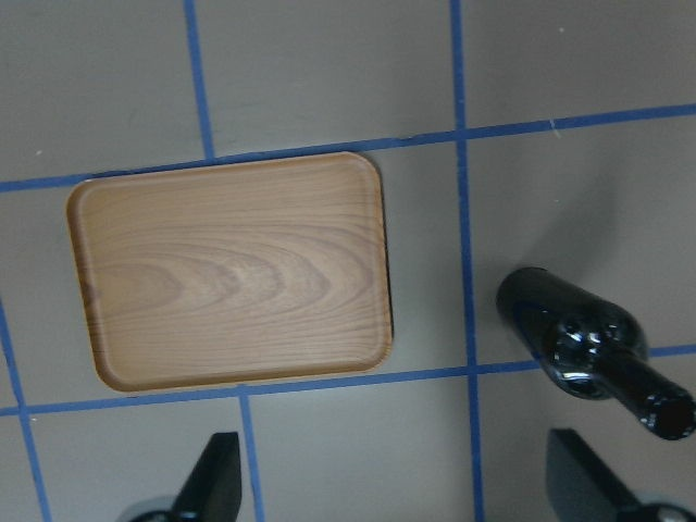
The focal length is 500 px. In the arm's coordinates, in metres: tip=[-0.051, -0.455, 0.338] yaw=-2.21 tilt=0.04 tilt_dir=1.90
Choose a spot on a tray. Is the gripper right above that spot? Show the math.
Tray: pixel (228, 272)
Where the gripper would land: (372, 270)
Gap right in the image ≈ -0.146 m
Gap up in the image ≈ 0.000 m
Image right, in the arm's axes = (cos(yaw), sin(yaw)) = (cos(-2.21), sin(-2.21)) = (-0.597, -0.803)
Image up, in the arm's axes = (-sin(yaw), cos(yaw)) = (0.803, -0.597)
Move = gap right × image right + gap up × image up = -0.146 × (-0.597, -0.803) + 0.000 × (0.803, -0.597) = (0.087, 0.117) m
New position = tip + move = (-0.051, -0.455) + (0.087, 0.117) = (0.036, -0.338) m
Length of the move = √(0.087² + 0.117²) = 0.146 m
Lined up (within 0.02 m)? 0.146 ≥ 0.02, so no
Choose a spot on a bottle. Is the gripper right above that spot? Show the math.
Bottle: pixel (585, 342)
Where the gripper would land: (372, 270)
Gap right in the image ≈ 0.143 m
Gap up in the image ≈ -0.026 m
Image right, in the arm's axes = (cos(yaw), sin(yaw)) = (cos(-2.21), sin(-2.21)) = (-0.597, -0.803)
Image up, in the arm's axes = (-sin(yaw), cos(yaw)) = (0.803, -0.597)
Move = gap right × image right + gap up × image up = 0.143 × (-0.597, -0.803) + (-0.026) × (0.803, -0.597) = (-0.106, -0.099) m
New position = tip + move = (-0.051, -0.455) + (-0.106, -0.099) = (-0.157, -0.554) m
Length of the move = √((-0.106)² + (-0.099)²) = 0.145 m
Lined up (within 0.02 m)? 0.145 ≥ 0.02, so no
